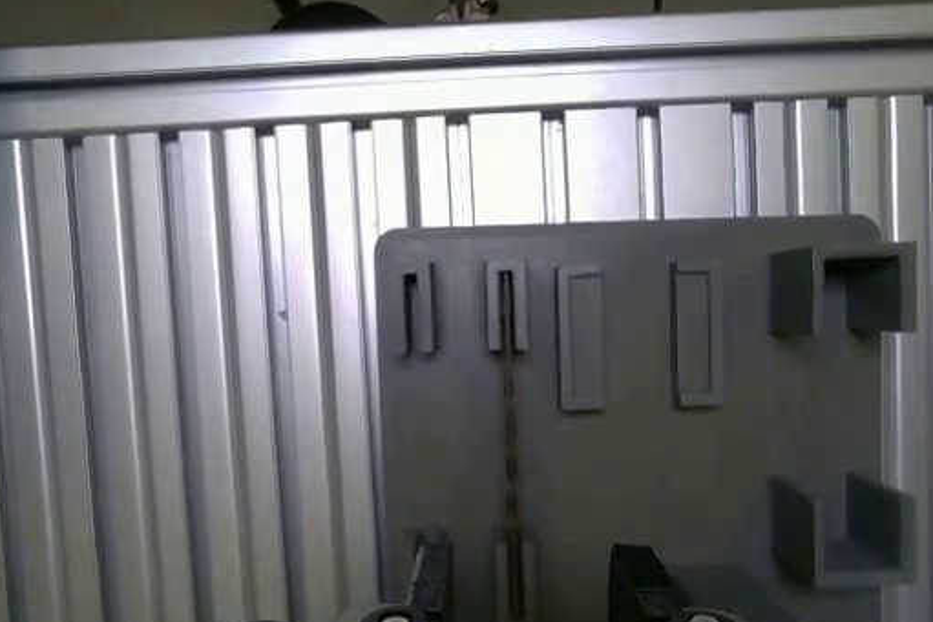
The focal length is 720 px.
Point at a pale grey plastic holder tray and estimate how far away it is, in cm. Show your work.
Location: (696, 360)
Endpoints: (383, 485), (878, 471)
Span in pixels = sqrt((878 - 383)^2 + (485 - 471)^2) = 495 px
Real span: about 20.5 cm
Distance = focal length * real span / span in pixels = 720 * 20.5 / 495 = 29.8 cm
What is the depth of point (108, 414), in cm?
30.1
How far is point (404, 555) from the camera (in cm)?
29.6
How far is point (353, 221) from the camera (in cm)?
29.8
